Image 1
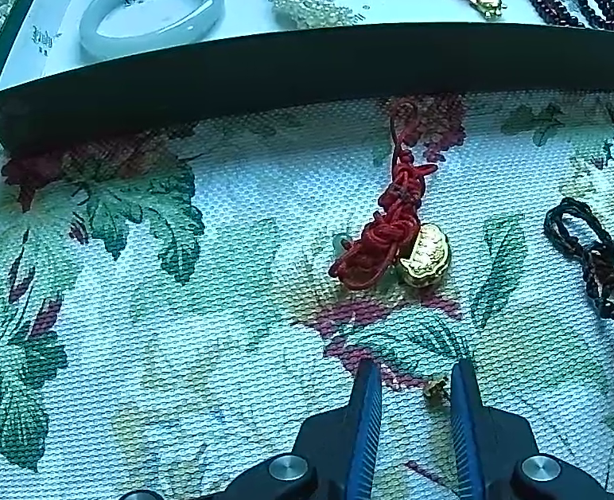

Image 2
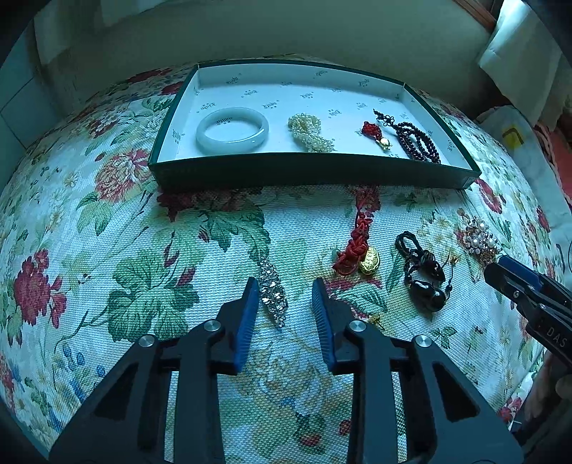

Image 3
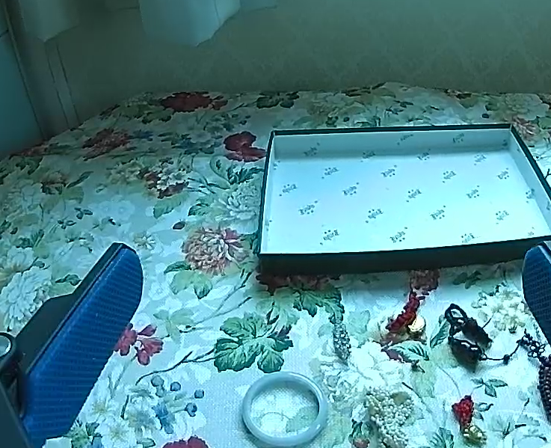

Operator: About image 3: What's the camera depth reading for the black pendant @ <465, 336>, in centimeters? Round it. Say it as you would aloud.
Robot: Thirty-nine centimetres.
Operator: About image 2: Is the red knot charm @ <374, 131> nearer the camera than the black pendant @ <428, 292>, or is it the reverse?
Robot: The black pendant.
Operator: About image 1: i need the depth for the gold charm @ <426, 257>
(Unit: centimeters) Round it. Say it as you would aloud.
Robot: Fourteen centimetres.
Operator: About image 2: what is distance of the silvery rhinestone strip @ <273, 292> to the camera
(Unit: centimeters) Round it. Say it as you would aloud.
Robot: Thirteen centimetres.
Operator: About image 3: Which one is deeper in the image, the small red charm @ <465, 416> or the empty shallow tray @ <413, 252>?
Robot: The empty shallow tray.
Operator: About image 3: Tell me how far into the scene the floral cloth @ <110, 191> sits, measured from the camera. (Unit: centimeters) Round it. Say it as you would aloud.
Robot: Fifty-eight centimetres.
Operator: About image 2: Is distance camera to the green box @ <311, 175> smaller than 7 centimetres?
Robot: No.
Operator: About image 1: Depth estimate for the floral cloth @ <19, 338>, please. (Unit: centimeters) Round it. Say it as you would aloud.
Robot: Fourteen centimetres.
